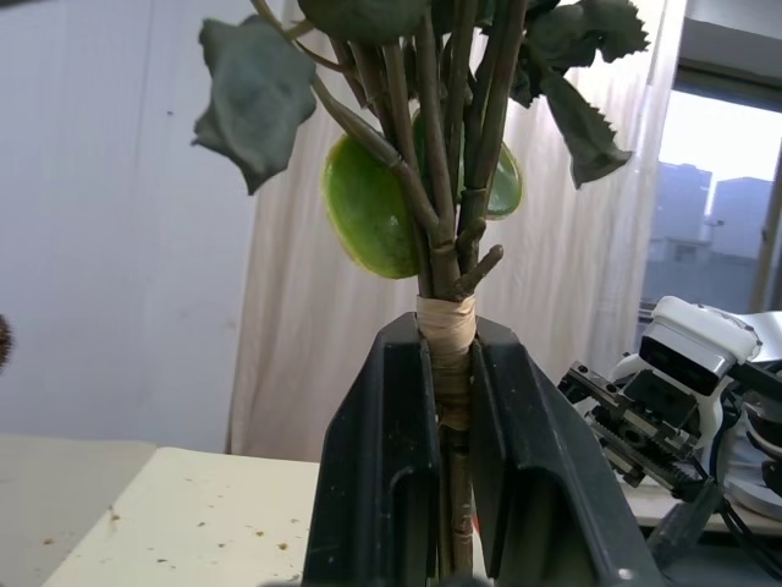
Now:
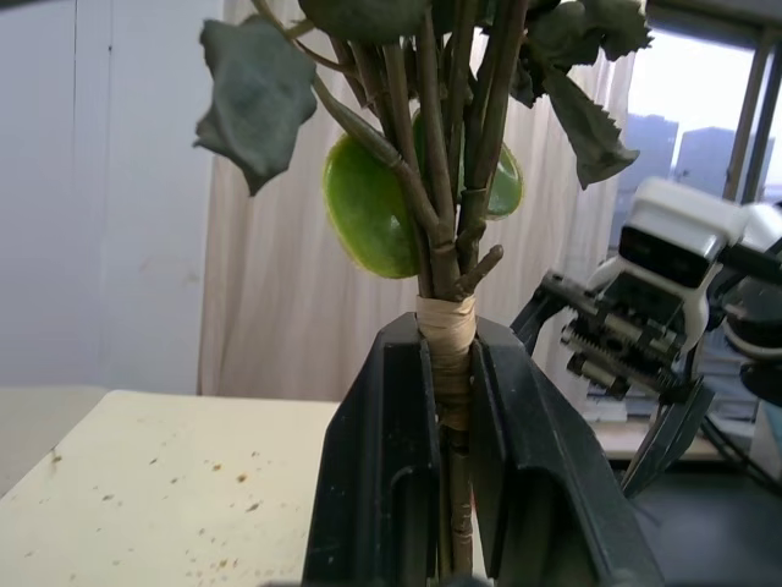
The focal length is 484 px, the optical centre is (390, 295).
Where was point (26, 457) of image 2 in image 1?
[87, 515]
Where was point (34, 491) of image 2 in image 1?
[96, 550]
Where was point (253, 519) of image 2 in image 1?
out of view
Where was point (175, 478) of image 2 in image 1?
[222, 543]
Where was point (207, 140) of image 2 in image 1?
on the gripper
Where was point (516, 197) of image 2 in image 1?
on the gripper
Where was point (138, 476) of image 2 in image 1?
[188, 539]
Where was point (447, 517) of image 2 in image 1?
on the gripper
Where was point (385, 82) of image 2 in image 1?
on the gripper
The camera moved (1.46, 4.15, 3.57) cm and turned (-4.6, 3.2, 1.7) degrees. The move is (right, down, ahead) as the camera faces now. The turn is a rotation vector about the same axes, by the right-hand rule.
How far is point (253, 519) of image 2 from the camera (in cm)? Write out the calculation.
Same point in image 1: out of view, so can't triangulate
Estimated depth ≈ 40.2 cm
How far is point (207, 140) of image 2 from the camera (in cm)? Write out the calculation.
Same point in image 1: it moves with the camera, so can't triangulate
Estimated depth ≈ 7.3 cm
